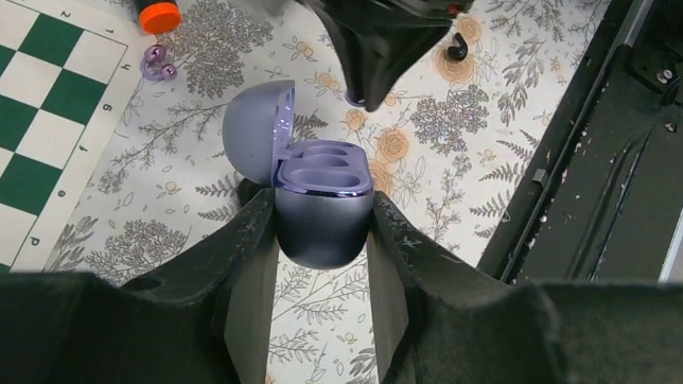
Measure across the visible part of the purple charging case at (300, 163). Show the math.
Real span: about 5.4 cm
Edges: (255, 86), (356, 256)
Span in the image = sqrt((356 - 255)^2 + (256 - 86)^2) = 198 px
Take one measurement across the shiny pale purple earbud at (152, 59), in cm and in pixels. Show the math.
Real span: about 2.7 cm
Edges: (147, 49), (163, 79)
Span in the image = sqrt((163 - 147)^2 + (79 - 49)^2) = 34 px
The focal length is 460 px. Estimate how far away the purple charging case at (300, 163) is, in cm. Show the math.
Distance = focal length * real span / span in the image = 460 * 5.4 / 198 = 12.5 cm
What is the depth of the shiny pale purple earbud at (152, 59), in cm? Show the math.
Distance = focal length * real span / span in the image = 460 * 2.7 / 34 = 36.5 cm
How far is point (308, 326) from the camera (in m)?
0.344
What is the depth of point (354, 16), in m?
0.209
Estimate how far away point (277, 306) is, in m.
0.344
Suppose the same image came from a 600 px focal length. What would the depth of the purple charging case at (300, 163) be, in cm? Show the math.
Distance = focal length * real span / span in the image = 600 * 5.4 / 198 = 16.4 cm
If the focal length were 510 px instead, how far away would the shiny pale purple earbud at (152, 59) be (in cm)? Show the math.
Distance = focal length * real span / span in the image = 510 * 2.7 / 34 = 40.5 cm
